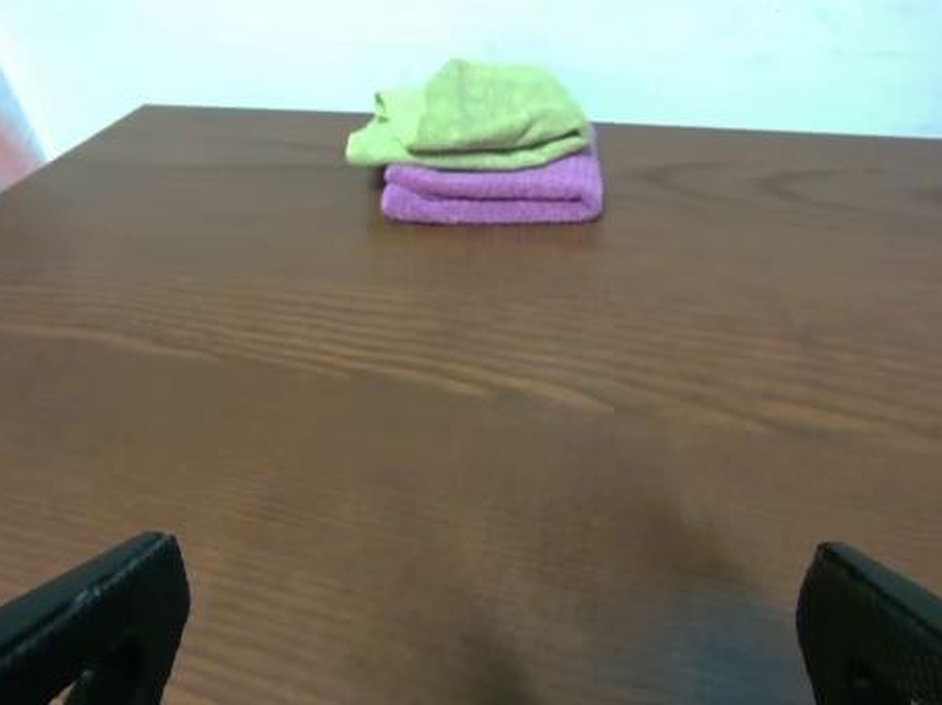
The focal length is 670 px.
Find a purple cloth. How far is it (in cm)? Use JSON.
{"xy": [549, 192], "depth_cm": 45.8}
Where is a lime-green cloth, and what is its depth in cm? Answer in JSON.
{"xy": [493, 116], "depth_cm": 47.6}
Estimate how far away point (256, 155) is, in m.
0.592
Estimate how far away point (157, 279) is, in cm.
44.6
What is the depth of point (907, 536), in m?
0.266
